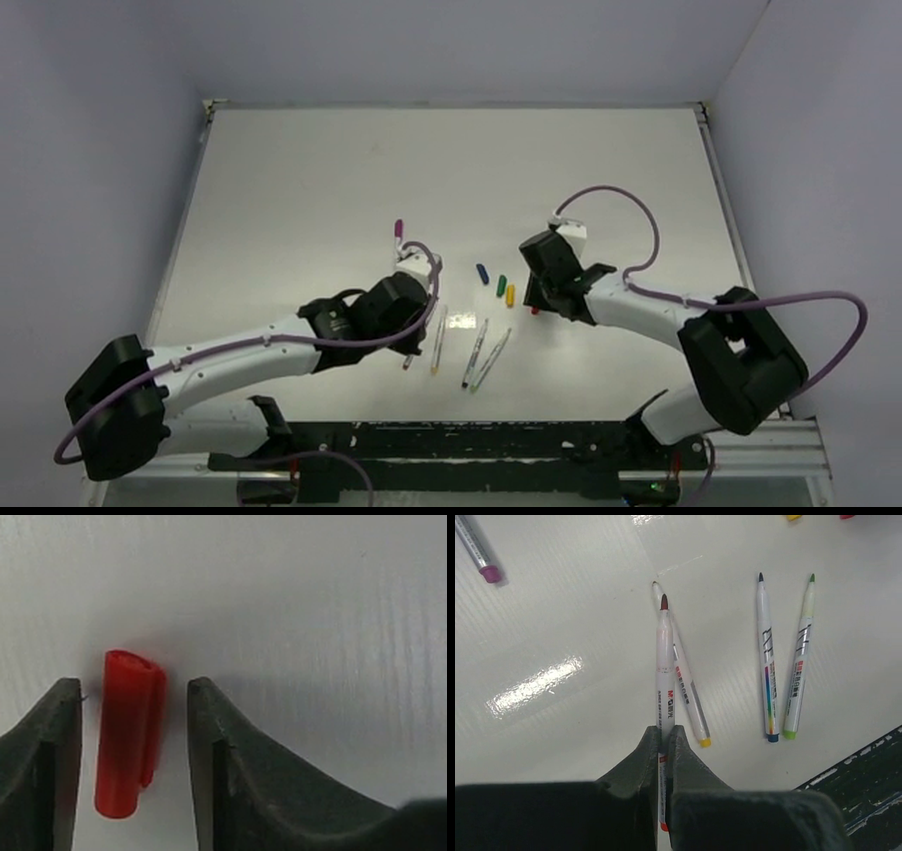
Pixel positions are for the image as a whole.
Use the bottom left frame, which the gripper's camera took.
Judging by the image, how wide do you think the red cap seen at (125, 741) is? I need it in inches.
~0.6 inches.
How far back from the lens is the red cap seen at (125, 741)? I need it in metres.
~0.151 metres.
